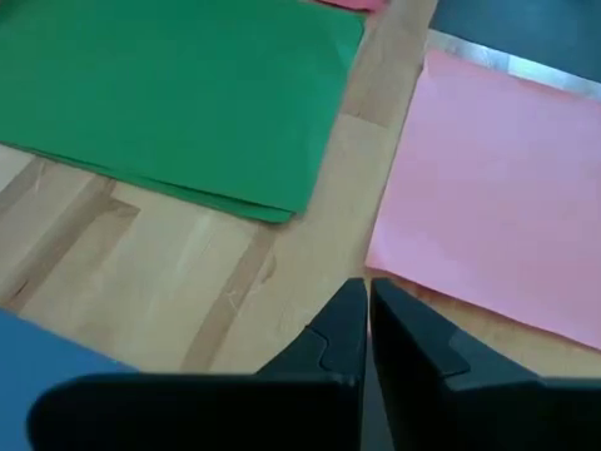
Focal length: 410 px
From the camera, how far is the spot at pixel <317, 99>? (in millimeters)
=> Its depth is about 322 millimeters.
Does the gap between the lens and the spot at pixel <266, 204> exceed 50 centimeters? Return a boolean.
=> False
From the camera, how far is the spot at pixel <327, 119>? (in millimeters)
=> I'd say 312 millimeters.
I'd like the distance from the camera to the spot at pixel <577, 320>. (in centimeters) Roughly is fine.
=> Maybe 24 centimeters.
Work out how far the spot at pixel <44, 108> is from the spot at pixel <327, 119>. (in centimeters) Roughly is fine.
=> Just about 21 centimeters.
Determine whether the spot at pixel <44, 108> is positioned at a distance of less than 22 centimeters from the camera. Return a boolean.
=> False
